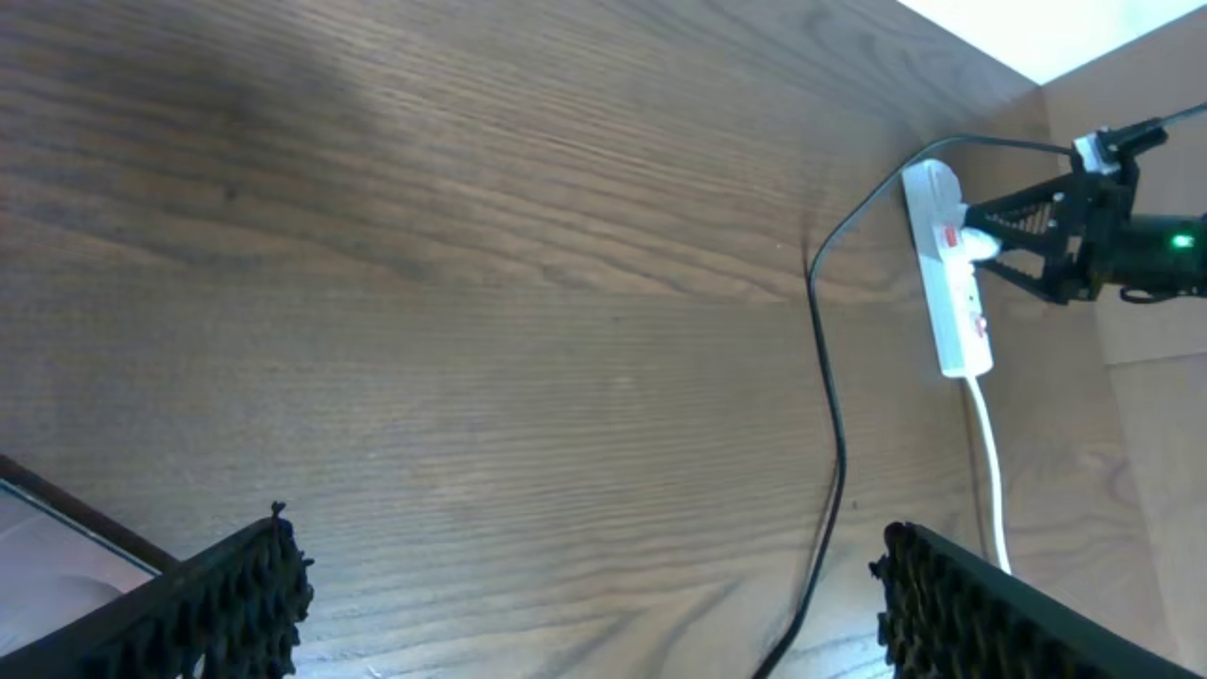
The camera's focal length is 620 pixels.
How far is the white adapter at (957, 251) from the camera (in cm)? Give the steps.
Real size ≈ 20.4 cm
Edge pixels: (940, 163), (982, 372)
Apparent size = √((982 - 940)² + (372 - 163)²) = 213 px
Depth = focal length · real size / apparent size = 620 · 20.4 / 213 = 59.4 cm
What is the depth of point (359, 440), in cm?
27.1
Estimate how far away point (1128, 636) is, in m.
0.71
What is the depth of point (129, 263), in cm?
23.5
